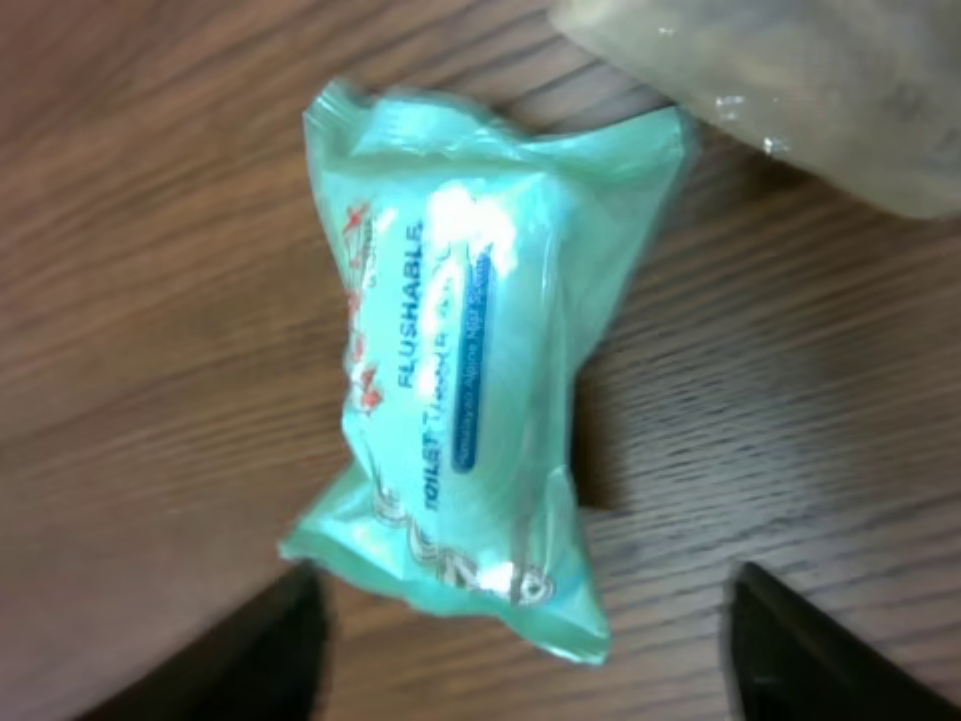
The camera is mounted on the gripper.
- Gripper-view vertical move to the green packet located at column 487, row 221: Up.
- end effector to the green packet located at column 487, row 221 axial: 3.8 centimetres.
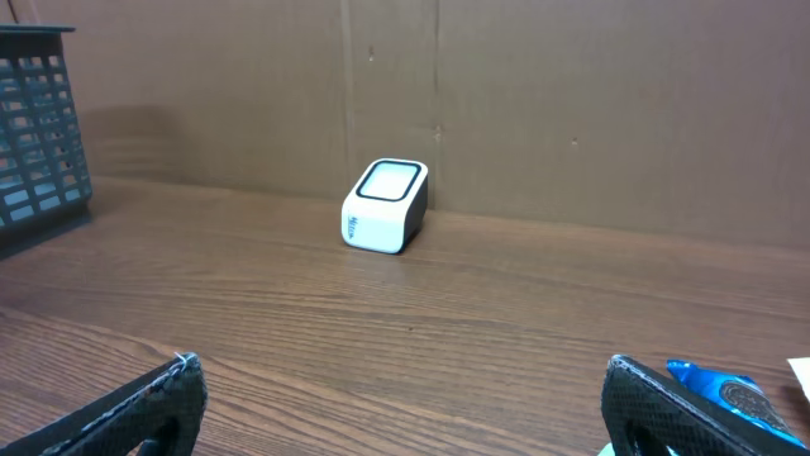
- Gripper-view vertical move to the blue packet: Down.
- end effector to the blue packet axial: 13.0 centimetres.
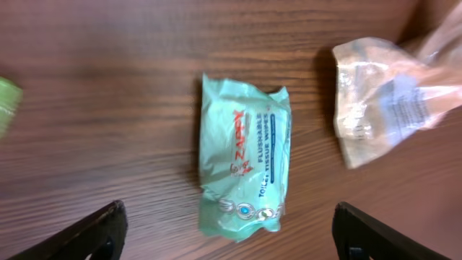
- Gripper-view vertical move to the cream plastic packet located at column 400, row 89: Up.
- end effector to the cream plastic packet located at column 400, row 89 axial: 13.4 centimetres.
